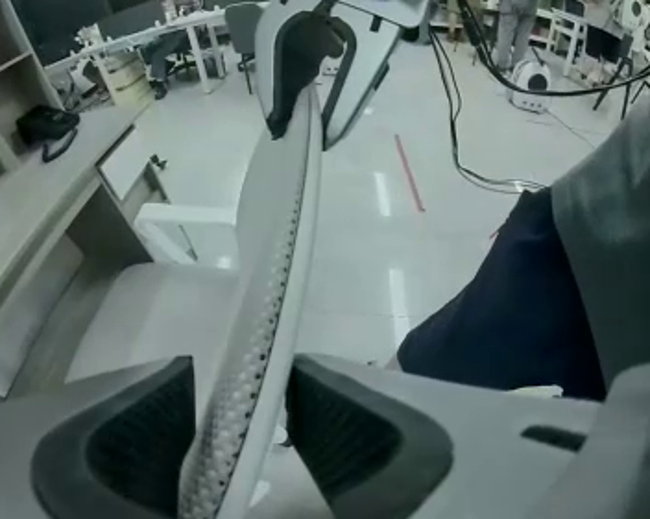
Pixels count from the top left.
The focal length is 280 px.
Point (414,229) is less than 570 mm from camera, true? No.
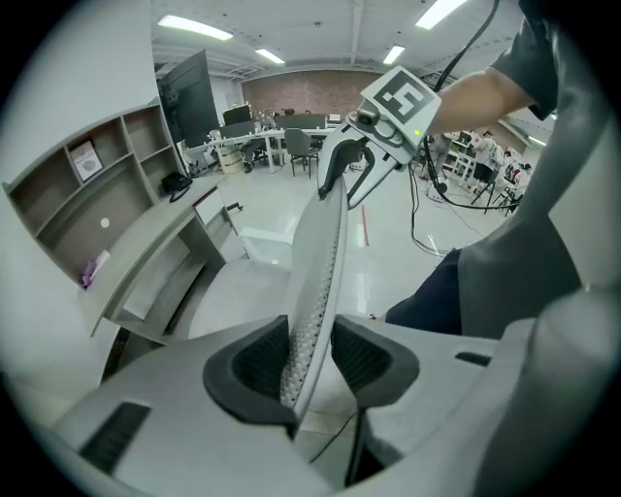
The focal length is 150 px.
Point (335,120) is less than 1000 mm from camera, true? No.
